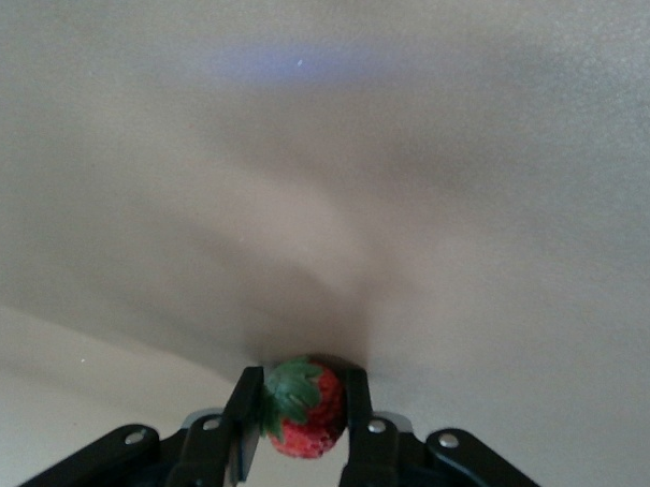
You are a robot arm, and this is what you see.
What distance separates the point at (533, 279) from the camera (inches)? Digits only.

5.0

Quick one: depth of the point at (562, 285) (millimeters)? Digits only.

128

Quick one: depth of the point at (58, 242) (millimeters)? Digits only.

144

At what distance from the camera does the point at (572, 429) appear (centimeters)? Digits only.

15.8

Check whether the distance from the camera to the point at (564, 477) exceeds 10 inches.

No.

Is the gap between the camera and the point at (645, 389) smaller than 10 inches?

Yes.

